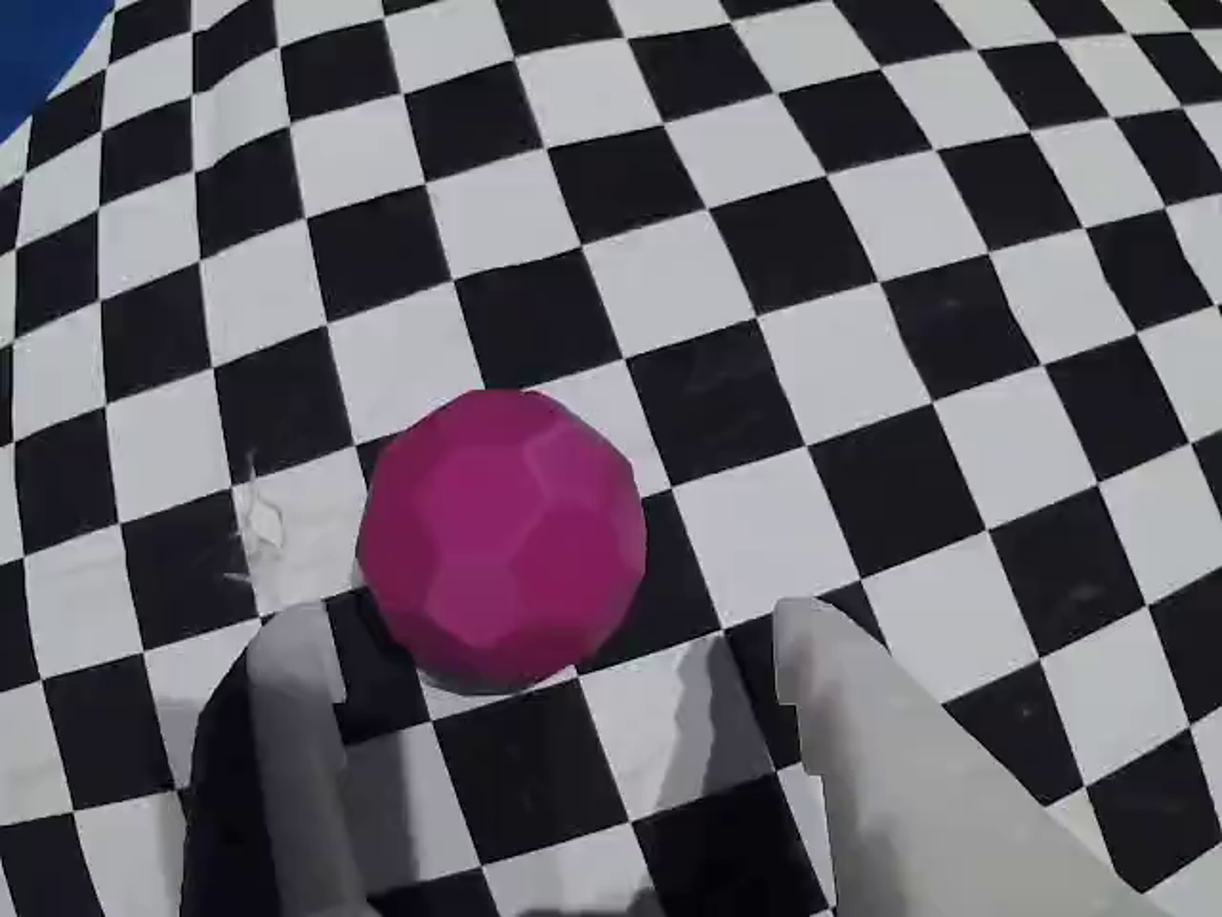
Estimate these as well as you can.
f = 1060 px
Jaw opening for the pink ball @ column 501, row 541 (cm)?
3.2 centimeters
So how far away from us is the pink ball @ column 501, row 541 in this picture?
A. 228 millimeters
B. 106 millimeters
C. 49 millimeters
B.
